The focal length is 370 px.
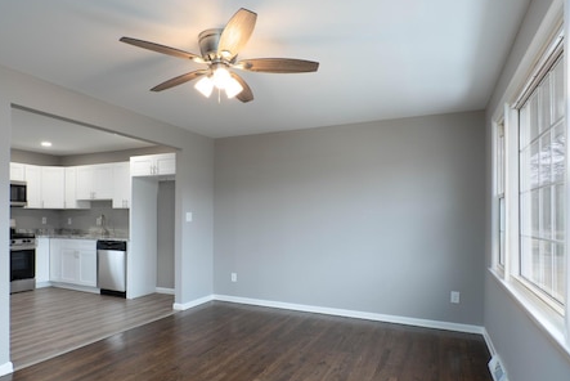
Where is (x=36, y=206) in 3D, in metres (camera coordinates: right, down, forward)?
(-4.55, 0.29, 6.30)

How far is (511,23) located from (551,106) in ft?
2.19

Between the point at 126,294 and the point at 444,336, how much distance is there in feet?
14.2

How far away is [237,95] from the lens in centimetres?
288

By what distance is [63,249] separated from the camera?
19.9 ft

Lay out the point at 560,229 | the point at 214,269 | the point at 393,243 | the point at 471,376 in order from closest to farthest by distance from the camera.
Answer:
the point at 560,229, the point at 471,376, the point at 393,243, the point at 214,269

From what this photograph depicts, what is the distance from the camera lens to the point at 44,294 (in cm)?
555

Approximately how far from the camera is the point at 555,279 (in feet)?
7.19

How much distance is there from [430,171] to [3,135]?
4329mm

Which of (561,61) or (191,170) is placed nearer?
(561,61)

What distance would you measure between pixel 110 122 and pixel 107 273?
289cm

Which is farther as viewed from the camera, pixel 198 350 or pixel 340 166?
pixel 340 166

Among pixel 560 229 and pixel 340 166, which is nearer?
pixel 560 229

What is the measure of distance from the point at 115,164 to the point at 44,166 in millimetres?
1592

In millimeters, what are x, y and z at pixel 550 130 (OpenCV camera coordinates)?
(1444, -320, 2297)

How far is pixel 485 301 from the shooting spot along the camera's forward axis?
4.19 meters

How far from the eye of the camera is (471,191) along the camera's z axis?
443cm

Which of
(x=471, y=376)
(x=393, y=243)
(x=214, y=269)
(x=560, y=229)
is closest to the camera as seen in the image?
(x=560, y=229)

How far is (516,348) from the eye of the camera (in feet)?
8.40

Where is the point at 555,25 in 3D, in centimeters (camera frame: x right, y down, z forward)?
(124, -76, 198)

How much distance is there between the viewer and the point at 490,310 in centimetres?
377

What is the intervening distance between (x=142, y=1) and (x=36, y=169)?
5.61 metres

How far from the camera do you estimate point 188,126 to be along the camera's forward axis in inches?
193
